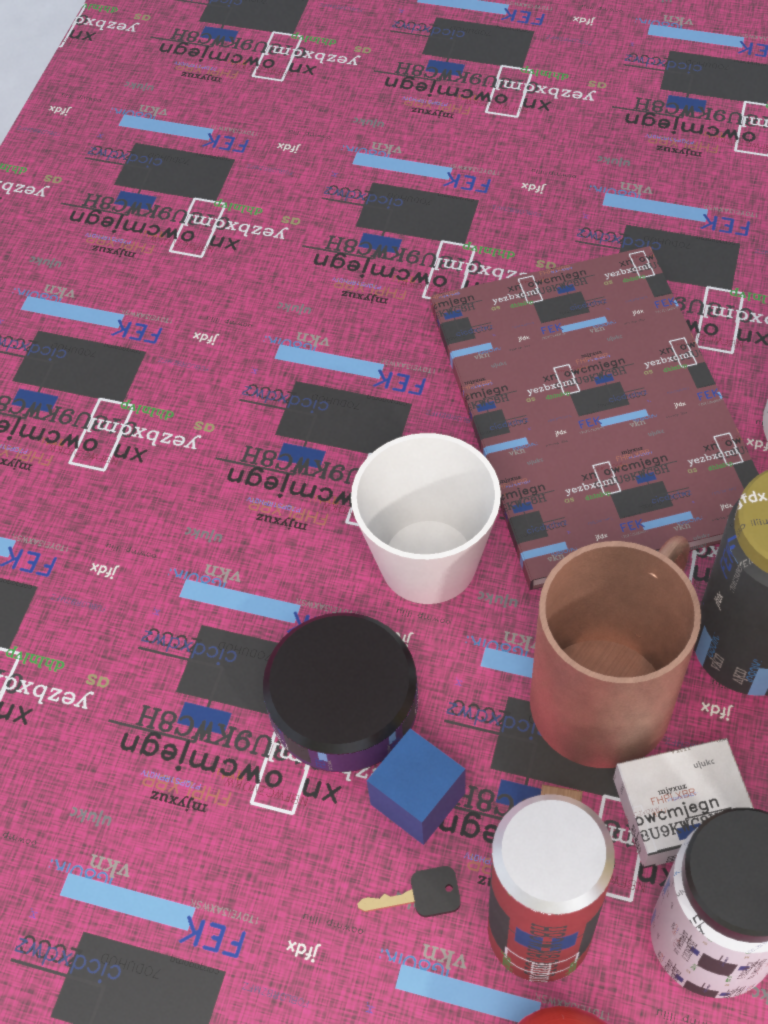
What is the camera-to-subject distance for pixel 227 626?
80.5 cm

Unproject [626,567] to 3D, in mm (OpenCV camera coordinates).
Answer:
(126, 29, 709)

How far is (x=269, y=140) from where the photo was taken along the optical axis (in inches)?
40.07

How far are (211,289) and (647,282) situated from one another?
297 millimetres

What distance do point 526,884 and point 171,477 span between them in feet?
1.270

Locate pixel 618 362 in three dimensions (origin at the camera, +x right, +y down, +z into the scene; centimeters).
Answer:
(15.1, -9.6, 87.7)

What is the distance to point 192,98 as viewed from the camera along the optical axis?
104.6 cm

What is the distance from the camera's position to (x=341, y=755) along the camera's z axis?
2.389 ft

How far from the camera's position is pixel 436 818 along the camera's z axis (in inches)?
28.36

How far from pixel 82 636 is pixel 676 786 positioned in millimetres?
351

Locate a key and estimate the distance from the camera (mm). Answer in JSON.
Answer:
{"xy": [423, 894], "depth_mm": 712}

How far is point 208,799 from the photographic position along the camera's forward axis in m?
0.749

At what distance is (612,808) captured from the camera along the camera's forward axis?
28.95 inches

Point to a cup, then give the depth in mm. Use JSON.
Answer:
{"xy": [426, 513], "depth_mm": 827}

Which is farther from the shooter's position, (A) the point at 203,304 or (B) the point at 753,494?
(A) the point at 203,304

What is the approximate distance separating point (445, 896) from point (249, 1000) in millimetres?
113

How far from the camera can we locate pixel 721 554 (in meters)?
0.692

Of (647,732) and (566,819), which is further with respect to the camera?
(647,732)

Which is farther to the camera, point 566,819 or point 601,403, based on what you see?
point 601,403
